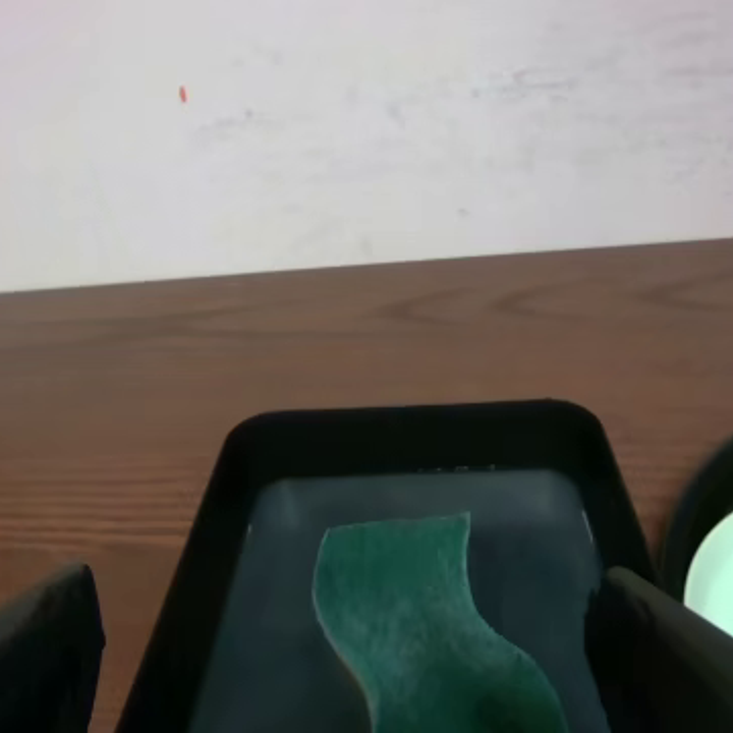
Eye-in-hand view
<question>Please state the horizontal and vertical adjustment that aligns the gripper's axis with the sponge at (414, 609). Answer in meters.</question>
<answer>Right: 0.027 meters and down: 0.122 meters.</answer>
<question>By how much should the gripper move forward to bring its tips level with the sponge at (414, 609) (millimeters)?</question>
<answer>115 millimeters.</answer>
